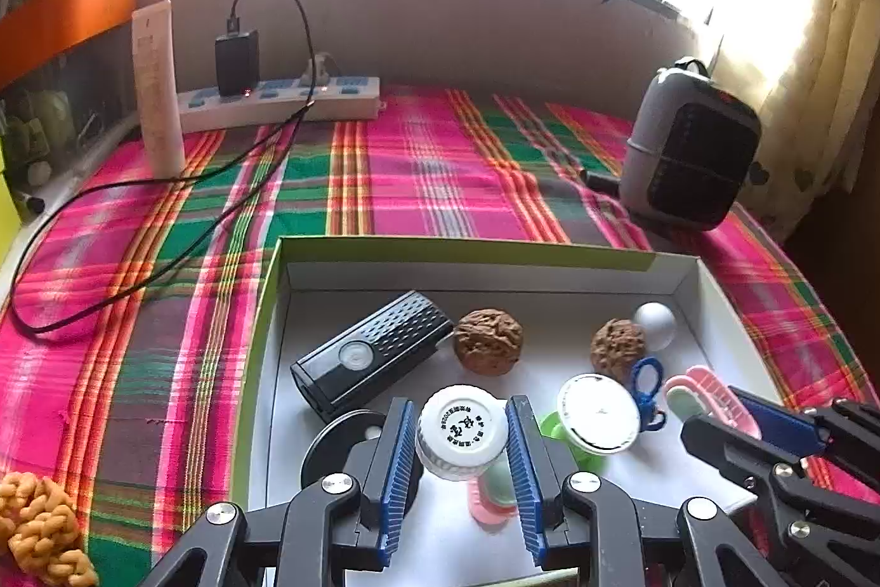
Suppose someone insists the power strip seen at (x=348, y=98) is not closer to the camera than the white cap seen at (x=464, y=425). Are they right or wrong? right
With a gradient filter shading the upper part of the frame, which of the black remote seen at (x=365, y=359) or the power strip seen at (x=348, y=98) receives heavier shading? the power strip
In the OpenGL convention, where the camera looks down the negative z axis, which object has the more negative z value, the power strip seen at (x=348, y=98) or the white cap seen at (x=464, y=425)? the power strip
